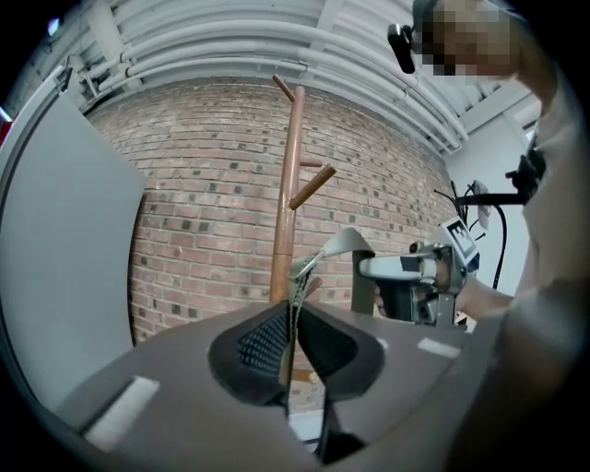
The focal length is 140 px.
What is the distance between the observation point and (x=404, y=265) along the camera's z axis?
138 mm

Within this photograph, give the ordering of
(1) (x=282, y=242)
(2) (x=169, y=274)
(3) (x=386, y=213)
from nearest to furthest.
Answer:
(1) (x=282, y=242) → (2) (x=169, y=274) → (3) (x=386, y=213)

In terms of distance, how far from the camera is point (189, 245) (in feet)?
1.566

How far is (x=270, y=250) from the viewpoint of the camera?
54.3 centimetres

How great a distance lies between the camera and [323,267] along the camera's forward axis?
0.576 m

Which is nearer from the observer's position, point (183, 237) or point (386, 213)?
point (183, 237)

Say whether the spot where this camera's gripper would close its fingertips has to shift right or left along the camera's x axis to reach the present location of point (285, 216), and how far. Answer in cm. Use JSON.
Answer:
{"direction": "left", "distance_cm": 2.2}

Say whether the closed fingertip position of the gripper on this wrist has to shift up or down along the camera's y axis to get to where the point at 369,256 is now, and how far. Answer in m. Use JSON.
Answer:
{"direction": "up", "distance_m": 0.026}

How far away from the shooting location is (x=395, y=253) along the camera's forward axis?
0.678 m

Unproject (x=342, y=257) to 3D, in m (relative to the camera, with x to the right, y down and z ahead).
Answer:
(0.218, 0.100, 0.602)

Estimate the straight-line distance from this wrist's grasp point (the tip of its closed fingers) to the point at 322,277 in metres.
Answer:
0.489

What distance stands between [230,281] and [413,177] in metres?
1.389

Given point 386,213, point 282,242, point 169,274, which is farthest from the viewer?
point 386,213

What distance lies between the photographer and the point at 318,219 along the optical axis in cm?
60.3

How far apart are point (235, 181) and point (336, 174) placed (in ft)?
1.623

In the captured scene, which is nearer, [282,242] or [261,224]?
[282,242]

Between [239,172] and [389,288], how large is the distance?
0.651m

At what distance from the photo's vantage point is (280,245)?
0.211 metres

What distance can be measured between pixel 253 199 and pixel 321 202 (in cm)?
30.3

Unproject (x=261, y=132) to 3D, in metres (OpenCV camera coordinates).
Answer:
(-0.171, -0.541, 0.617)

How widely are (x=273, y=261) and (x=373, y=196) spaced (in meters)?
0.732

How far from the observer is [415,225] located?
2.484 feet

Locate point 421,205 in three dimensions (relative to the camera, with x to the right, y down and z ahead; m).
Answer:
(0.957, -0.230, 0.814)

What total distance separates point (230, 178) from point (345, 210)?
55.0 cm

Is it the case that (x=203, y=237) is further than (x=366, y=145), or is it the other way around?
(x=366, y=145)

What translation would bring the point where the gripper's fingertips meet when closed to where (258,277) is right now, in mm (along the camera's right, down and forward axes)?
(-146, 112, 408)

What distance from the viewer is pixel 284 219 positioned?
8.61 inches
